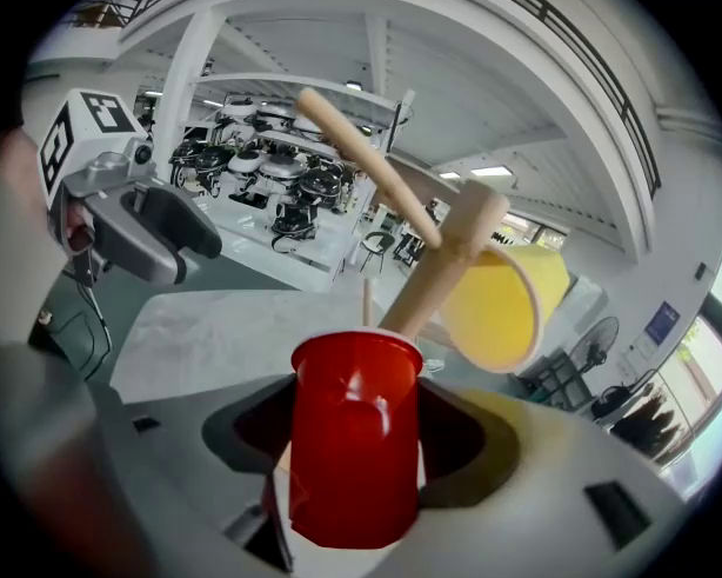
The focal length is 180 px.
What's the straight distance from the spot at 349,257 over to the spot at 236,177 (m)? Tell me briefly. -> Roughly 1.79m.
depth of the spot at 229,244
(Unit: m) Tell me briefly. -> I'd estimate 1.80m.
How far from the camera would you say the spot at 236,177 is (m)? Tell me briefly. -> Around 1.09m.
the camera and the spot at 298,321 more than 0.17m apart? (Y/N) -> Y
